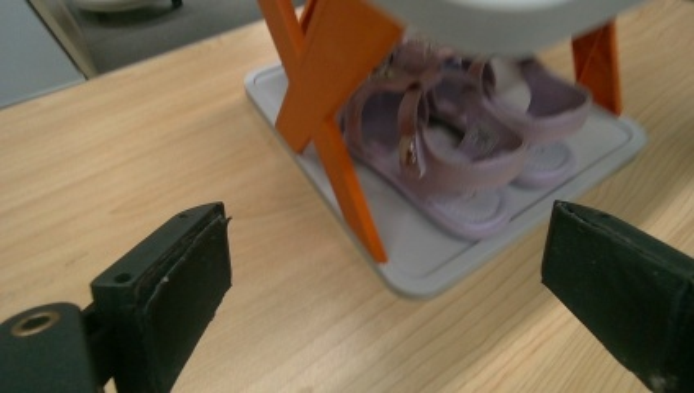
Let me know the depth of the surface at 84,125. I need it in meters. Roughly is fine. Tell me briefly.
=> 0.31 m or so.
Let me know the depth of the surface at 293,325. I need it in meters. Roughly is fine. Tell me briefly.
=> About 0.20 m from the camera.
Which is nearest the camera out of the grey tray at 426,262 and the surface at 328,131? Tell me briefly.
=> I'd say the surface at 328,131.
Out of the surface at 48,266 and the surface at 626,103, which is closer in? Tell me briefly.
=> Should be the surface at 48,266.
The surface at 171,92 is how far from the camera? I need it in meters. Roughly is fine. Tell me briefly.
=> About 0.34 m from the camera.
What distance separates the surface at 516,82 from the camera? I need it in meters. Roughly is fine. Tell me briefly.
=> It's 0.32 m away.
Can you measure the surface at 84,125 to the surface at 48,266? I need it in meters. Roughly is fine. Tell me briefly.
=> Roughly 0.14 m.
